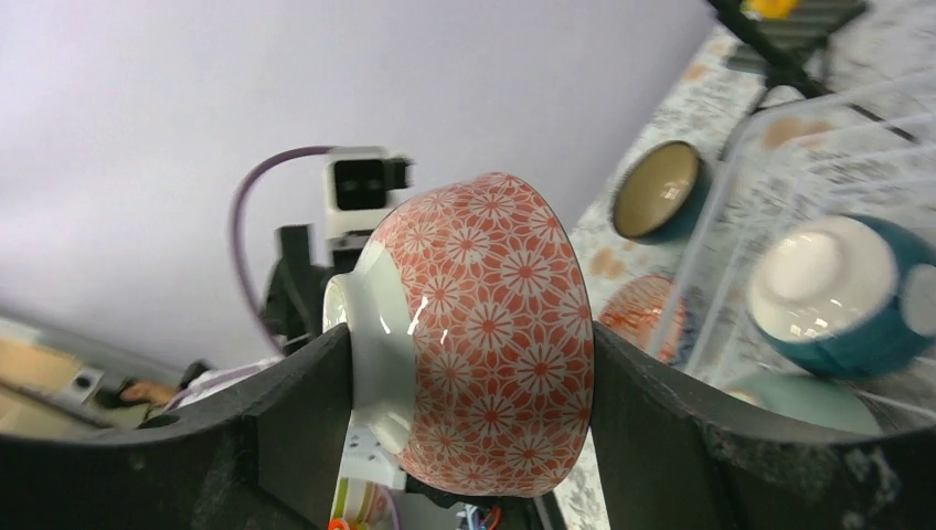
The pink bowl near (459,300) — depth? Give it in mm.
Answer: 127
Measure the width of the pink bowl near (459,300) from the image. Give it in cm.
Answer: 6.9
